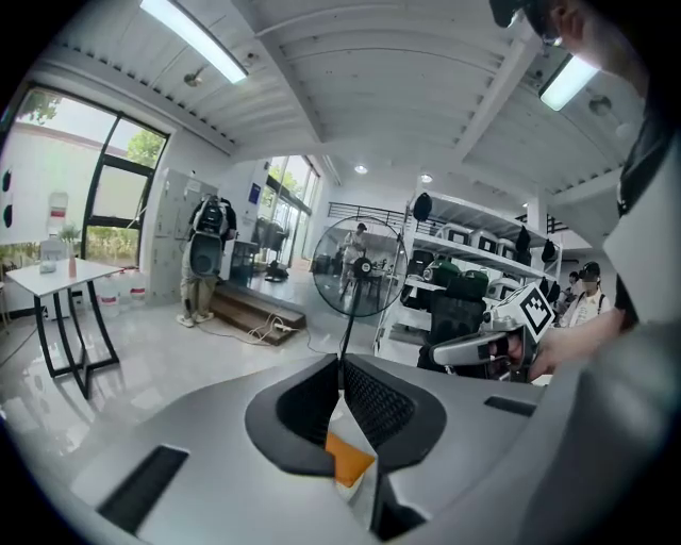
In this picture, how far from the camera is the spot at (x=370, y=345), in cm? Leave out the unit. 206.3
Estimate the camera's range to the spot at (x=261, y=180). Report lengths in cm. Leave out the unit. 359.0
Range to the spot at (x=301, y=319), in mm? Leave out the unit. 2187
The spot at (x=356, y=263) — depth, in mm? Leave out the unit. 1282
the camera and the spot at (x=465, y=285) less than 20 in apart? No
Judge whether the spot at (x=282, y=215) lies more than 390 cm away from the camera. Yes
